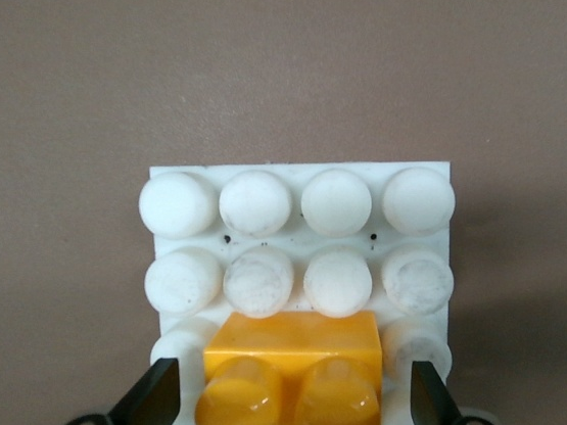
Tell me the gap between the fingertips and the yellow block at (301, 372). Report lengths in millimetres. Leave out the unit.
Answer: 21
